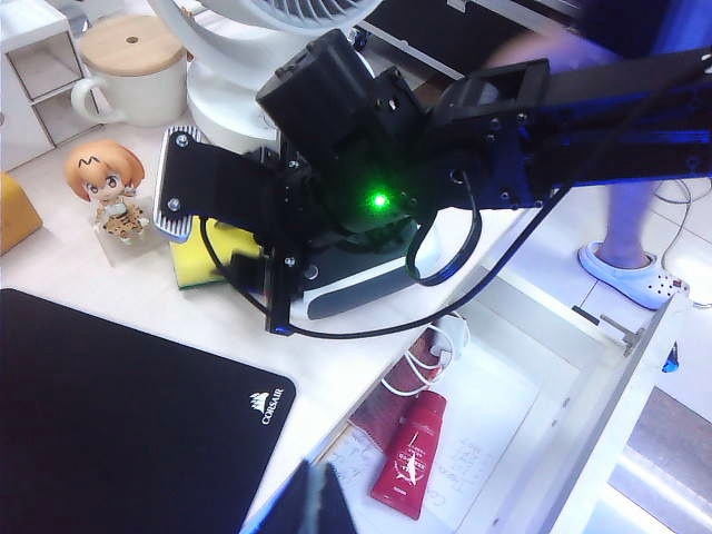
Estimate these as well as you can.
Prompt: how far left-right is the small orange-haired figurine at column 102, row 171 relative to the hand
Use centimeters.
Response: Around 20.1 centimeters left.

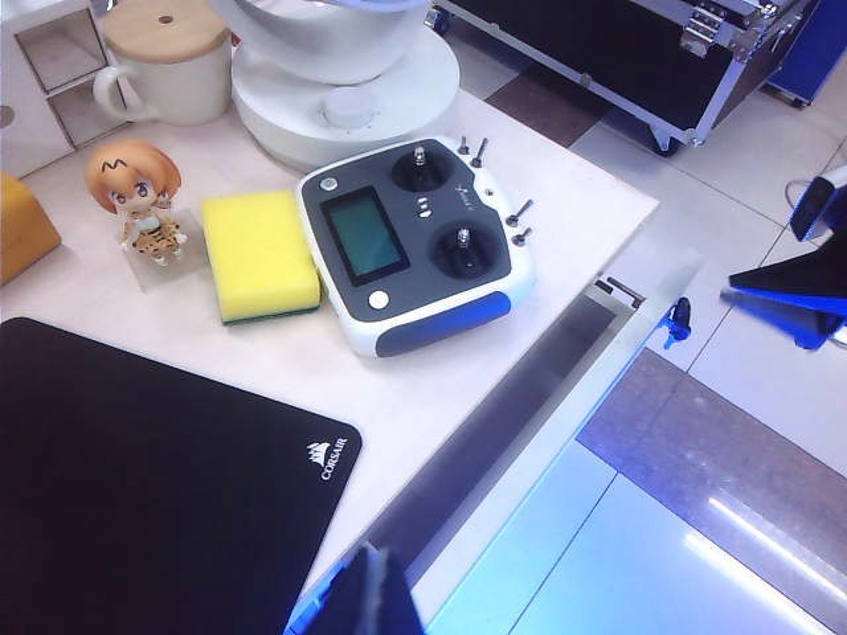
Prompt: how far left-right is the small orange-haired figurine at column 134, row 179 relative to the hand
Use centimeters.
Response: Around 19.3 centimeters left.

